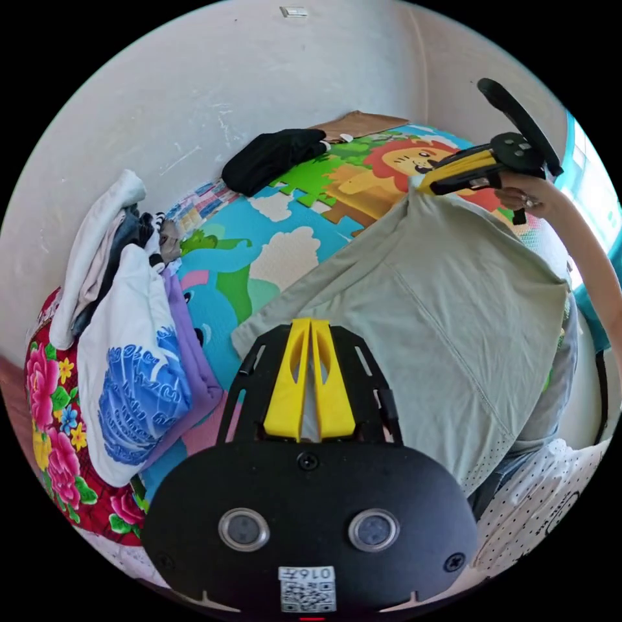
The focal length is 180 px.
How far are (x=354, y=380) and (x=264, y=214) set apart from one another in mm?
447

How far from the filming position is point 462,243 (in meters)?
0.226

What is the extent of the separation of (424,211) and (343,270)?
195 millimetres

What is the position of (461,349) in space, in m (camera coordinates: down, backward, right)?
(0.041, -0.183, 0.188)

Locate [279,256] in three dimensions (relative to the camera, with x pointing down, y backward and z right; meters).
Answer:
(-0.116, -0.333, -0.063)

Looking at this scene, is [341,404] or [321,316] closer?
[341,404]

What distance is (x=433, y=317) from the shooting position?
0.205 metres

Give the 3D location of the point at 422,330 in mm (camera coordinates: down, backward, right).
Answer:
(17, -204, 138)

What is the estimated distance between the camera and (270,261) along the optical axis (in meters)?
0.334

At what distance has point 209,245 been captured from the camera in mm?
409

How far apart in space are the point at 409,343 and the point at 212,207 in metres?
0.689

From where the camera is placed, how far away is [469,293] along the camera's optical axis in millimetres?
196

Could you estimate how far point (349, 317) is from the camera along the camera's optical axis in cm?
23.0

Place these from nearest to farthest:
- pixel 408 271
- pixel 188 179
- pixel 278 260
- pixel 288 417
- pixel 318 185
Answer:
pixel 288 417, pixel 408 271, pixel 278 260, pixel 318 185, pixel 188 179

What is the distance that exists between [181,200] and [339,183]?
2.370 ft

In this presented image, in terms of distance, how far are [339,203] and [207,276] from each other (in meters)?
0.338

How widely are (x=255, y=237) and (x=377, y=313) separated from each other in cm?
31.0

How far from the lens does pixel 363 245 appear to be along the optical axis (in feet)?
0.856

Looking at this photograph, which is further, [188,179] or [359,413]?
[188,179]

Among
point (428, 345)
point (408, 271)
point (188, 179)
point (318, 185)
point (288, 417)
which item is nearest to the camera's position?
point (288, 417)

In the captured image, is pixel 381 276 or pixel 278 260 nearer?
pixel 381 276

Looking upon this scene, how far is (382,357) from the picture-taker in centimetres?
20.6

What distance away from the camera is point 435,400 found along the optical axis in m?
0.174
